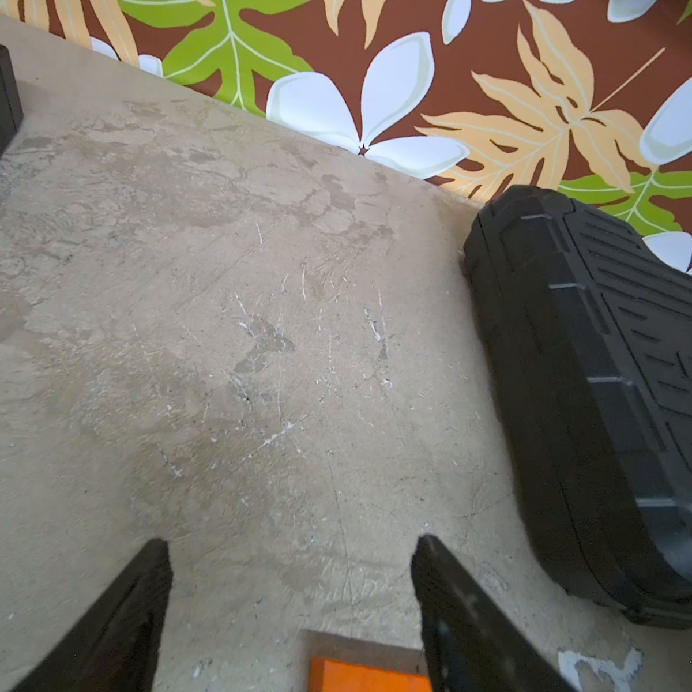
I'm the arm. In my wrist camera, how far is the orange block above or below where I'm pointing? (in centimeters) Use a full sentence. The up/down offset of the orange block from the tool axis, in the gripper's frame, is 8.9 centimetres down.
how far ahead of the gripper tips is the orange block along its axis
(in centimeters) Use a full sentence. In the pointing direction, the distance still to close between the jaws and the orange block is 1.8 centimetres.
What's the left-right separation from the fingertips to the orange block? (in centimeters) Use a full sentence. Centering the tool tip on the orange block calls for a sideways translation of 1.6 centimetres right.
